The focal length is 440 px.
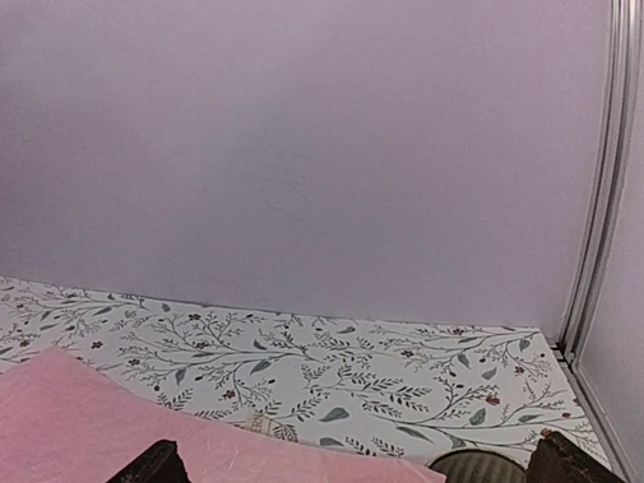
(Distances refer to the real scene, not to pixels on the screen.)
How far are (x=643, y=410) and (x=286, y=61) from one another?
0.583 m

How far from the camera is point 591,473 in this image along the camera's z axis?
6.5cm

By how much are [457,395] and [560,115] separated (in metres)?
0.360

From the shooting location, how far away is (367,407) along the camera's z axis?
0.429 m

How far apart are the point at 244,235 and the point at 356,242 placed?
5.96 inches

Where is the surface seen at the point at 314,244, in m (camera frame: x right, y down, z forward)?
(-0.010, 0.003, 0.572)

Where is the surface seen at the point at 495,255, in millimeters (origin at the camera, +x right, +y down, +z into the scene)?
(227, 18, 540)

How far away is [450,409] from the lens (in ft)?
1.380

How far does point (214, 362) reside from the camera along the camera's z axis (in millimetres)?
497

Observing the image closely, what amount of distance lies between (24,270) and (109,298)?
0.704 ft

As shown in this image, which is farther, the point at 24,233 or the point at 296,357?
the point at 24,233

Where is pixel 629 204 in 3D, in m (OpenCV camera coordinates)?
(0.374, -0.046, 0.437)

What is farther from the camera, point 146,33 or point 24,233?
point 24,233

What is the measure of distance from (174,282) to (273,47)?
0.362m

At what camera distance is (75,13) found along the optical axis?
50.5 centimetres

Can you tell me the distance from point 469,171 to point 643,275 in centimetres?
24.8

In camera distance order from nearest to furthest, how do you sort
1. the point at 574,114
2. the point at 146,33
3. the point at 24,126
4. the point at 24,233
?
the point at 574,114, the point at 146,33, the point at 24,126, the point at 24,233

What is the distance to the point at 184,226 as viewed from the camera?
0.590 metres

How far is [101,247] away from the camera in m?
0.626

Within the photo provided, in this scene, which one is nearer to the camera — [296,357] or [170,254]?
[296,357]

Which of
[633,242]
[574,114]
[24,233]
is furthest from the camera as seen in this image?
[24,233]

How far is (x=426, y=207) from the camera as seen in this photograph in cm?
53.2

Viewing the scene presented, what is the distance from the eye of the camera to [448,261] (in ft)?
1.812
